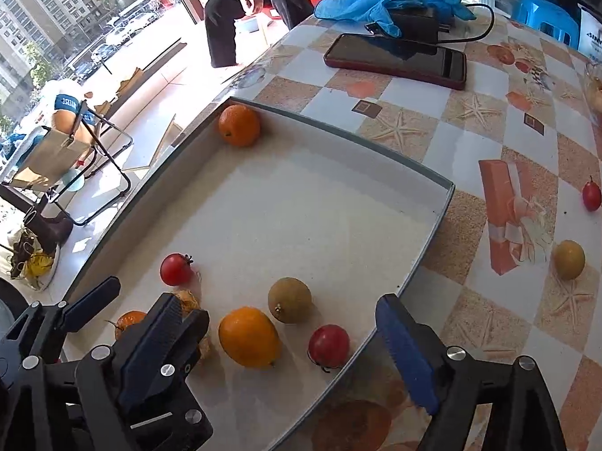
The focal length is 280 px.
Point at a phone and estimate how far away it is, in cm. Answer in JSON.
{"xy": [425, 62], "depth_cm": 22.7}
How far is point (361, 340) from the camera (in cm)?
14.8
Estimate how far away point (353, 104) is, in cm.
23.6
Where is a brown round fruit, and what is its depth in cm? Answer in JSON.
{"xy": [288, 295], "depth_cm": 15.4}
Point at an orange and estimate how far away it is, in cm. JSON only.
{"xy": [249, 336], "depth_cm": 13.7}
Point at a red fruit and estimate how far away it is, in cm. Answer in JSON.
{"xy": [177, 271], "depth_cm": 18.5}
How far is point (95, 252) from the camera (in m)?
0.204
